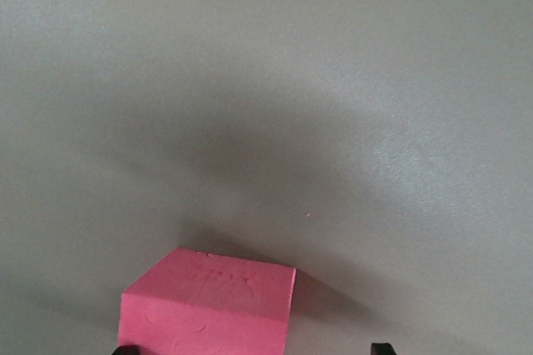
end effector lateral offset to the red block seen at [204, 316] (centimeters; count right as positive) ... -1.7
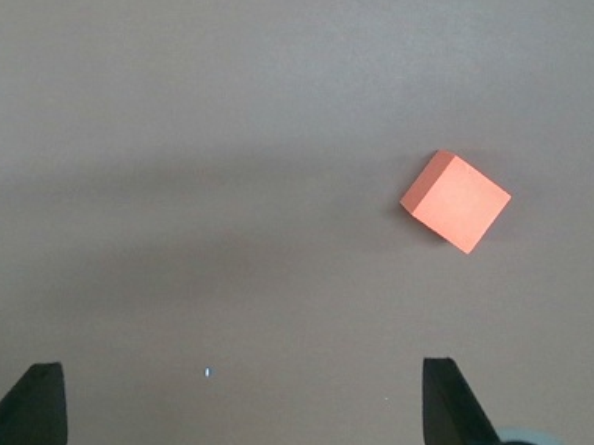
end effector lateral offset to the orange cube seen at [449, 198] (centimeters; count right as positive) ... 15.0
